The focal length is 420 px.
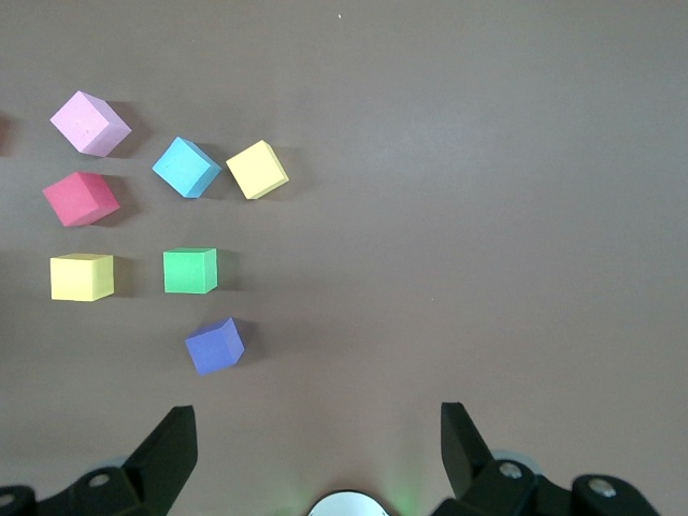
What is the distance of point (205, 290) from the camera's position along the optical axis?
2.014ft

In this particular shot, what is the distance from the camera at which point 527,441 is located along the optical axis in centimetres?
70.6

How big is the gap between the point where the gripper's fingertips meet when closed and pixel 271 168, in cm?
46.6

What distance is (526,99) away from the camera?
0.626 metres

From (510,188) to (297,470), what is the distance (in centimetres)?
58.8

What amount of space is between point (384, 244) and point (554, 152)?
0.975 feet

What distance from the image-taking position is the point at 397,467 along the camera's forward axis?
2.343 feet

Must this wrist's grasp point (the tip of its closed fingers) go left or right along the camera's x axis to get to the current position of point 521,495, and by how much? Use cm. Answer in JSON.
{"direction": "right", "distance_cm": 5.1}

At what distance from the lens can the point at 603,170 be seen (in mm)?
640

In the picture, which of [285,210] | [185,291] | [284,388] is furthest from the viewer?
[284,388]

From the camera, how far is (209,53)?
2.027 feet

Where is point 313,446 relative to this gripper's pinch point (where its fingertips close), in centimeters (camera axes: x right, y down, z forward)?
(-4.6, 26.0, 54.5)

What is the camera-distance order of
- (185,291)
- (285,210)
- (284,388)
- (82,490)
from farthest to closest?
(284,388)
(285,210)
(185,291)
(82,490)

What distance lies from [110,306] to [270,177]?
350mm

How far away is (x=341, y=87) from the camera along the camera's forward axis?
0.624m

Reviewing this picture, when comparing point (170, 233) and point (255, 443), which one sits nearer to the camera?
point (170, 233)

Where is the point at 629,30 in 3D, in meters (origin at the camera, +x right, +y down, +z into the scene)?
(0.419, -0.339, 0.611)

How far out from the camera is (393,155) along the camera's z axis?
638 mm

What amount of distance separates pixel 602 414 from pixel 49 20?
3.515 ft

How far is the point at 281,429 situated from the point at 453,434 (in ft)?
2.072

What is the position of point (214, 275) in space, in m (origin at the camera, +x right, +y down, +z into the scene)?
(-0.207, 0.025, 0.652)

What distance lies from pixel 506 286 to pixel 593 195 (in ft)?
0.639

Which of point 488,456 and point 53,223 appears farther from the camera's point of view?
point 53,223

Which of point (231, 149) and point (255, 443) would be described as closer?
point (231, 149)

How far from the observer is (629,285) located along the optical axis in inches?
26.19

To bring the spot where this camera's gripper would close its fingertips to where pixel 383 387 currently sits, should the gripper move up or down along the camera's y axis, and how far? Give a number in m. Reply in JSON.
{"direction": "down", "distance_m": 0.153}

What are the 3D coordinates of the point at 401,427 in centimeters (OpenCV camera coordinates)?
(9.3, 28.4, 70.3)
